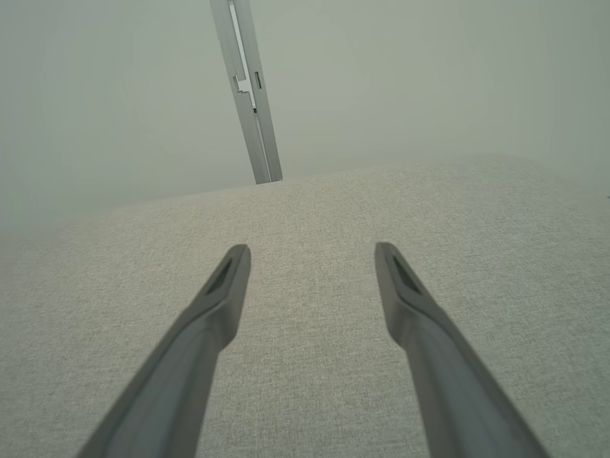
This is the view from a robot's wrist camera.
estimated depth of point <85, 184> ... 0.747m.
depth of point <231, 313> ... 0.087m.
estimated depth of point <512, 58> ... 0.660m.
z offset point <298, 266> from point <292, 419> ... 0.104m.
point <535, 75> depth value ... 0.682m.
